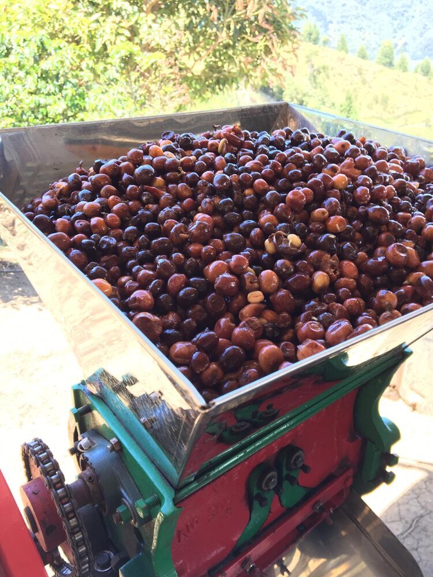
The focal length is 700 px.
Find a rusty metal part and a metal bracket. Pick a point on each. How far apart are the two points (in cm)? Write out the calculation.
Rusty metal part: pixel (42, 514), depth ~ 59.4 cm
Metal bracket: pixel (258, 499), depth ~ 60.1 cm
Offset across the image ~ 18.4 cm
Depth offset = 60.1 - 59.4 = 0.7 cm
Total distance = sqrt(offset across the image**2 + depth offset**2) = sqrt(18.4**2 + 0.7**2) = 18.4 cm
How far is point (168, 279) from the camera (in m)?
0.649
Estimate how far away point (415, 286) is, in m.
0.648
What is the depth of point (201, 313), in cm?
62.0
